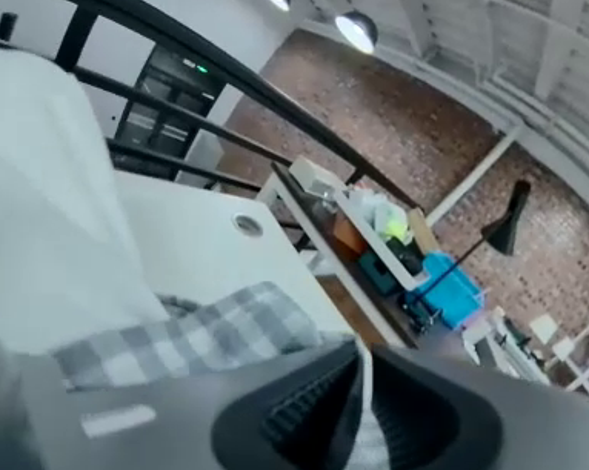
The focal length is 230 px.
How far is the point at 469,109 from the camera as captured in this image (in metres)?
2.14

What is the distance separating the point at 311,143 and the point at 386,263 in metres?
3.74

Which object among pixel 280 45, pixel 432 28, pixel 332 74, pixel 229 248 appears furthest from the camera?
pixel 280 45

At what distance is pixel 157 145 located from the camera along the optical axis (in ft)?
19.92

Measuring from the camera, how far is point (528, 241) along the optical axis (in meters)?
1.61

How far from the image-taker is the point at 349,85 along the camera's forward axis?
138.18 inches

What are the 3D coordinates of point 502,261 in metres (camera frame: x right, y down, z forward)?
(2.155, 0.303, 1.798)

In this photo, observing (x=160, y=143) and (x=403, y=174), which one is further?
(x=160, y=143)

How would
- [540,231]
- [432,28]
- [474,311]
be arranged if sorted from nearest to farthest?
[474,311]
[540,231]
[432,28]

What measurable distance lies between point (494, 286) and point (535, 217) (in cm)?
90.3

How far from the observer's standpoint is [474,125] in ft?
6.88

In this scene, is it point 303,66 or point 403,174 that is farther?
point 303,66

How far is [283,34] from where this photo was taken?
4.76 meters

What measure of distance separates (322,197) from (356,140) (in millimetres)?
2805

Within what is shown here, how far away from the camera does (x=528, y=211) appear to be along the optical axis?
5.363 feet

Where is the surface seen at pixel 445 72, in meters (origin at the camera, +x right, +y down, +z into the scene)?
(1.830, -2.196, 2.228)

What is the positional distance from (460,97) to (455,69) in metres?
0.57

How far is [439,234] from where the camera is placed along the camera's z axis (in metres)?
2.33

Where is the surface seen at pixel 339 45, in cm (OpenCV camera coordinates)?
(65.1, -379.6, 383.3)

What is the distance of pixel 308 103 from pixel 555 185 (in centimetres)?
417.9

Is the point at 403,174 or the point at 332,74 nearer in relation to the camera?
the point at 403,174

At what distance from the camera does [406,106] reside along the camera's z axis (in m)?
2.76

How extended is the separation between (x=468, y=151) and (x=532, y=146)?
774 mm
